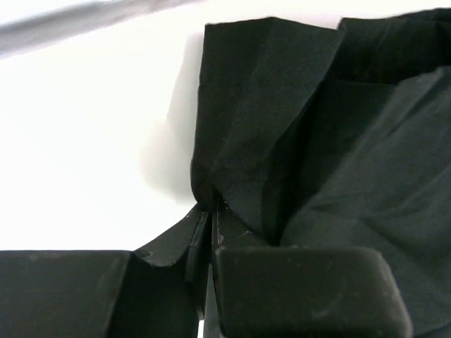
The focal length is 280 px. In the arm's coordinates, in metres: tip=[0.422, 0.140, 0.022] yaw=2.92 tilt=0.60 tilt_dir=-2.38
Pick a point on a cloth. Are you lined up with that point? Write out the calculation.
Cloth: pixel (323, 144)
Spot straight below the gripper: (211, 195)
Gap right in the picture ≈ 0.074 m
Gap up in the picture ≈ 0.023 m
Picture right, in the arm's axes = (cos(yaw), sin(yaw)) = (cos(2.92), sin(2.92)) = (-0.976, 0.220)
Picture up, in the arm's axes = (-sin(yaw), cos(yaw)) = (-0.220, -0.976)
Move = gap right · picture right + gap up · picture up = 0.074 · (-0.976, 0.220) + 0.023 · (-0.220, -0.976) = (-0.077, -0.006) m
New position = tip + move = (0.422, 0.140) + (-0.077, -0.006) = (0.345, 0.134) m
Distance to move = √((-0.077)² + (-0.006)²) = 0.077 m
Lined up (within 0.02 m)? 0.077 ≥ 0.02, so no
